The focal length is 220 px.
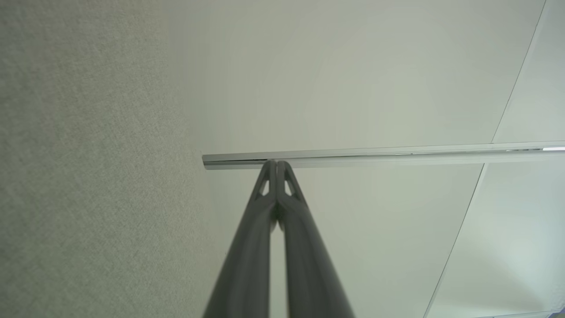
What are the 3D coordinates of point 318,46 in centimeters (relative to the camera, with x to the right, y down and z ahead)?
(10.5, -30.1, 60.6)

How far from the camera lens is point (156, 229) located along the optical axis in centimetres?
24.5

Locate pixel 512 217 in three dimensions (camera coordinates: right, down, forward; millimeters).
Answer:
(976, 272, 860)

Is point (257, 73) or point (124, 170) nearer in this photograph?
point (124, 170)

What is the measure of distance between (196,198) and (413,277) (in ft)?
3.75

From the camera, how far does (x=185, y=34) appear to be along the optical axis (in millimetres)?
591

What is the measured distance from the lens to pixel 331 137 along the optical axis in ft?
2.38

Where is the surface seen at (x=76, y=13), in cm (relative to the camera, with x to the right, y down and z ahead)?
(-16.0, -10.9, 15.9)

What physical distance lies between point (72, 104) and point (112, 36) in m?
0.09

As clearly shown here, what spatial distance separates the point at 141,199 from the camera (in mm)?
224

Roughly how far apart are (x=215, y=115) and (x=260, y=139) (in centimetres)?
16.3

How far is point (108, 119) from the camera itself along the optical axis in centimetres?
18.8

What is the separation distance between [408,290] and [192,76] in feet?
4.42

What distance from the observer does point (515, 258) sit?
37.68 inches

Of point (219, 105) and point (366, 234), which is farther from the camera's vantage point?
point (366, 234)

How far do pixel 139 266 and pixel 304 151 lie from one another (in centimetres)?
58.7

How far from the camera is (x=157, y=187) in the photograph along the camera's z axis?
253mm

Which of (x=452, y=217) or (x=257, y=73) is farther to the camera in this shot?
(x=452, y=217)

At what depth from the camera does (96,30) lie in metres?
0.18

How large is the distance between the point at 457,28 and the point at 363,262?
0.94 meters

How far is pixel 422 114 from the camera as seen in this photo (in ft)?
2.27

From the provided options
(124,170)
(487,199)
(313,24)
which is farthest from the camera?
(487,199)

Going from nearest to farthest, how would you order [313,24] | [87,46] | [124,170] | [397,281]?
1. [87,46]
2. [124,170]
3. [313,24]
4. [397,281]
